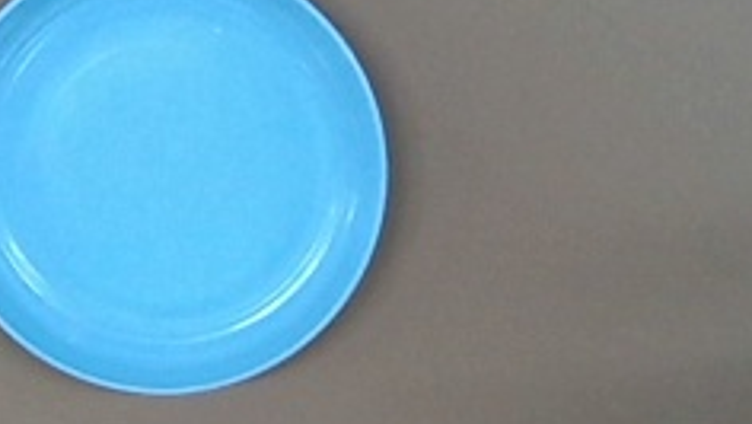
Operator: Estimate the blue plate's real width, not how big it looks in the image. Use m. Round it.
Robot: 0.20 metres
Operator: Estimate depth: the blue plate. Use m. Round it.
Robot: 0.56 metres
